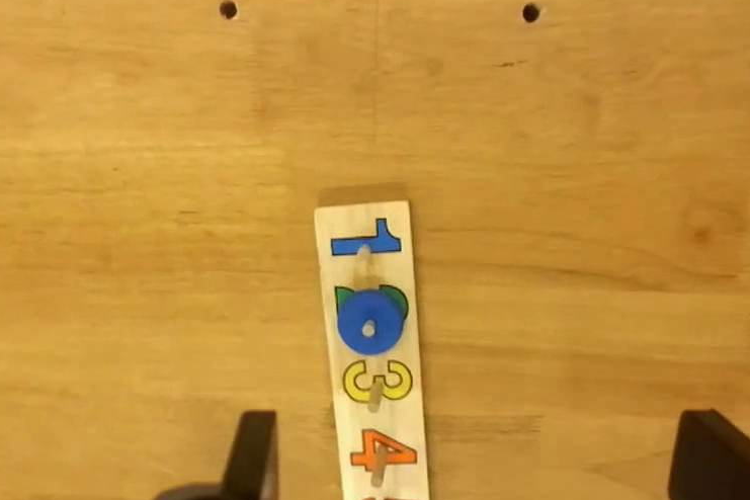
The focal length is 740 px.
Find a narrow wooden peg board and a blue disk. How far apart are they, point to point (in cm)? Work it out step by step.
Narrow wooden peg board: pixel (361, 232), depth: about 42.1 cm
Blue disk: pixel (366, 308), depth: about 42.6 cm
Gap in the image plane: about 4.3 cm
Depth gap = 42.6 - 42.1 = 0.5 cm
Straight-line distance = sqrt(gap in the image plane^2 + depth gap^2) = sqrt(4.3^2 + 0.5^2) = 4.3 cm
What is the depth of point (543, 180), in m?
0.407
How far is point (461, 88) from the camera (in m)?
0.398
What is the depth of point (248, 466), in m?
0.131
